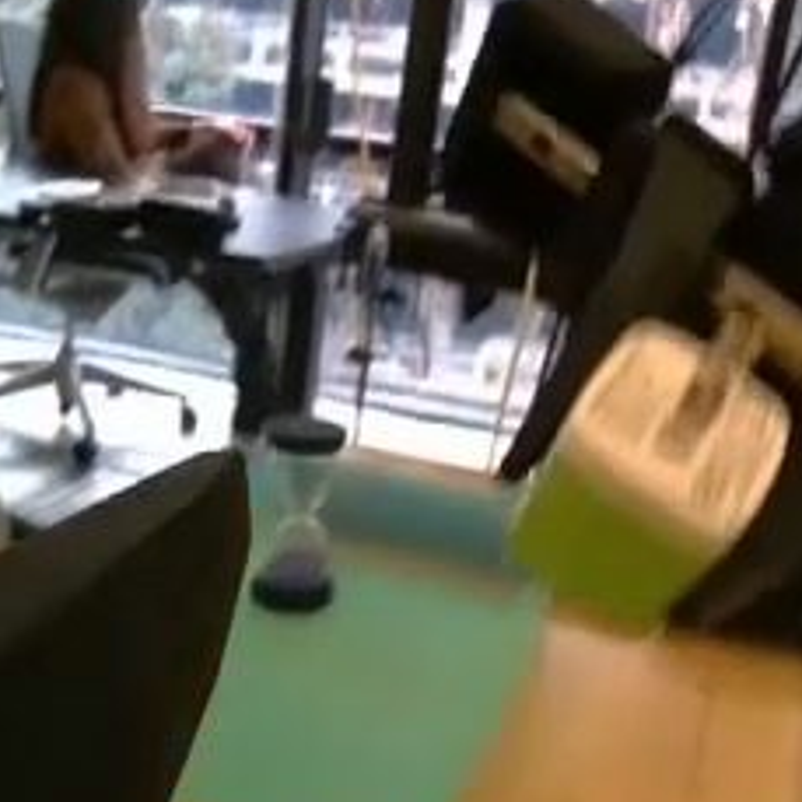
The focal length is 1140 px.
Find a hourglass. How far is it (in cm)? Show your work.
Location: (295, 583)
Edge pixels: (292, 612), (305, 420)
Span in pixels = √((305 - 292)² + (612 - 420)²) = 192 px
Actual span ≈ 10.7 cm
Depth = focal length × actual span / span in pixels = 1140 × 10.7 / 192 = 63.5 cm
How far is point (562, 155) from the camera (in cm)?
26.5
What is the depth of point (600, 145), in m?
0.263
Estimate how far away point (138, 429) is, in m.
3.332
